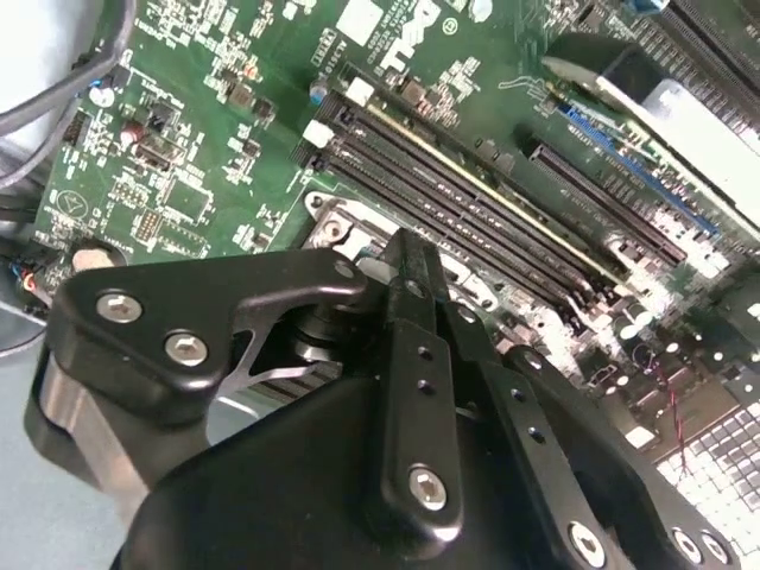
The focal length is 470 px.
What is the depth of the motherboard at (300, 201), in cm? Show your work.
Real size ≈ 25.3 cm
Edges: (43, 201), (743, 201)
Size in the image = 743 - 43 = 700 px
Distance from the camera = focal length × real size / size in the image = 470 × 25.3 / 700 = 17.0 cm
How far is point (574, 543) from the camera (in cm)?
6.3
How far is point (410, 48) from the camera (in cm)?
16.9
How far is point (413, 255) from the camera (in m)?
0.143
